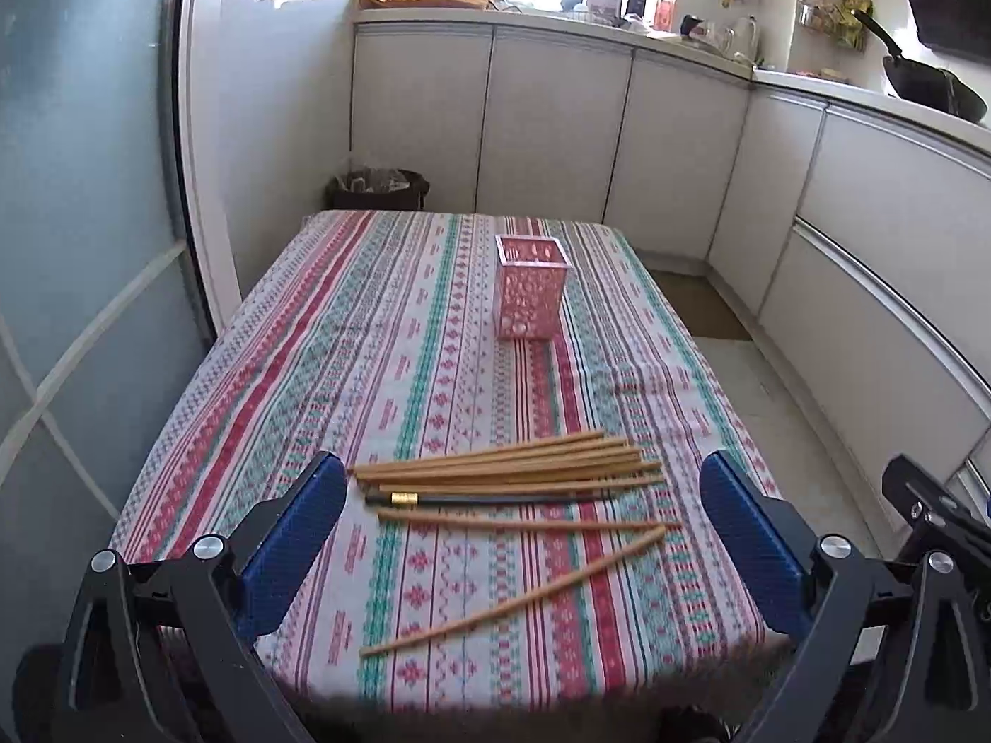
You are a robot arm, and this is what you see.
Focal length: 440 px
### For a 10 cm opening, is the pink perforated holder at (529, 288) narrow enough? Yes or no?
yes

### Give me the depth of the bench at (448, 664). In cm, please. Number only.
20.7

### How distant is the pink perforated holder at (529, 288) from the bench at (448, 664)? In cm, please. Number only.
36.8

